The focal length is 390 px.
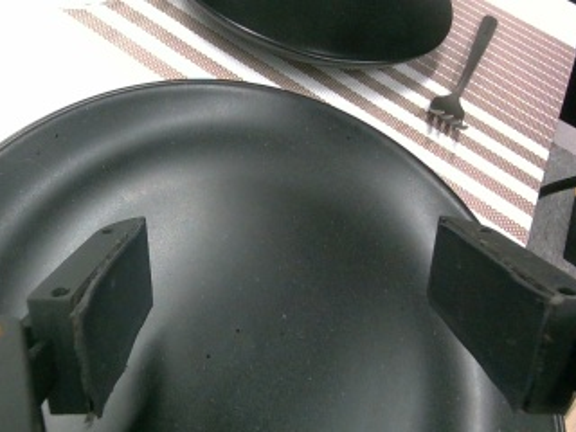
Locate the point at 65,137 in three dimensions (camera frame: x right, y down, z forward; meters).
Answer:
(-0.084, -0.030, 0.140)

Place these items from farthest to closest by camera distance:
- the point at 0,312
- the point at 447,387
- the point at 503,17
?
the point at 503,17 → the point at 447,387 → the point at 0,312

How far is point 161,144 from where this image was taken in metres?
0.160

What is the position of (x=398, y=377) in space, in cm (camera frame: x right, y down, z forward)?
(4.0, 5.9, 14.5)

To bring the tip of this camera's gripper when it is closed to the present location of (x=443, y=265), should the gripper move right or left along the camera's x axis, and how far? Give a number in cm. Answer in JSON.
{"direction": "right", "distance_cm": 3.8}

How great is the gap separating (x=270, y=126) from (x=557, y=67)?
29.2 cm

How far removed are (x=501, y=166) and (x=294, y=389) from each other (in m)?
0.200

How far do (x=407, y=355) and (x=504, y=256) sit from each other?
8.2 cm

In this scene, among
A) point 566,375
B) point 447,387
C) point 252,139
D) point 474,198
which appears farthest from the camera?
point 474,198

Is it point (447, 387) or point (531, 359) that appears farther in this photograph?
point (447, 387)

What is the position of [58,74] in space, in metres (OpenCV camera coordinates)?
(-0.119, -0.073, 0.191)

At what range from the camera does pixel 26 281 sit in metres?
0.122

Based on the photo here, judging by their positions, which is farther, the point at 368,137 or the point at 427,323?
the point at 368,137

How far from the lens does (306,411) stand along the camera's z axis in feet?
0.430

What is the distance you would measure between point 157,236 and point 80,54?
126 millimetres

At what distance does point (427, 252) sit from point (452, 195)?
28 millimetres

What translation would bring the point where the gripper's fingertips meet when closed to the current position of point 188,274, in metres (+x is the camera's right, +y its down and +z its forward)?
(-0.036, 0.014, 0.029)

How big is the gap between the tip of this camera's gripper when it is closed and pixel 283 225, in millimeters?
51

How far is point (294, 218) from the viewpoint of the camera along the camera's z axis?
16.8 centimetres

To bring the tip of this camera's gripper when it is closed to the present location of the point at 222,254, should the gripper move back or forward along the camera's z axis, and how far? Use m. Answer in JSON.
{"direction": "forward", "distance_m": 0.036}

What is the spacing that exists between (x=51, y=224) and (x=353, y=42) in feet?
0.710

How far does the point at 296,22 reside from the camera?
0.847 feet

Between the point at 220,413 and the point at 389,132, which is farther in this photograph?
the point at 389,132

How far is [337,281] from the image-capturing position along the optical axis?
0.159 m

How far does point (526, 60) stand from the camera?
1.093 feet

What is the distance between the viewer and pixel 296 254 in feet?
0.524

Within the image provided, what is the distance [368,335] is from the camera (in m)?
0.151
